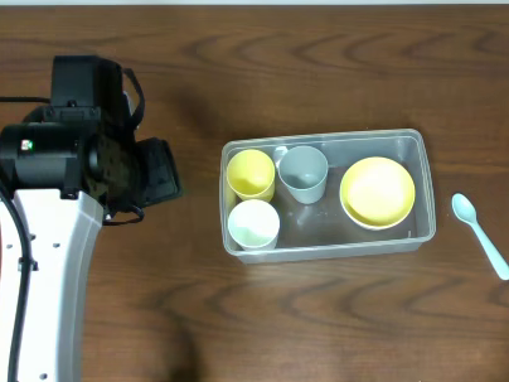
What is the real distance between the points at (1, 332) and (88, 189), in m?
0.12
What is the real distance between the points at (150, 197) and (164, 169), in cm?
3.3
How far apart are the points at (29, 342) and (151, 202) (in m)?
0.25
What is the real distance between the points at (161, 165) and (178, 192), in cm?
3.6
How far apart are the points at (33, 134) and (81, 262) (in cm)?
10.6
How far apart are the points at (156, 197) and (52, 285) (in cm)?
22.1
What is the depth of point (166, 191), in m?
0.62
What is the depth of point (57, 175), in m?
0.43
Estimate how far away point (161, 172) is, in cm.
62.3
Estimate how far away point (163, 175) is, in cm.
62.3
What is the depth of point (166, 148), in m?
0.65
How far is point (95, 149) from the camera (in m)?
0.45
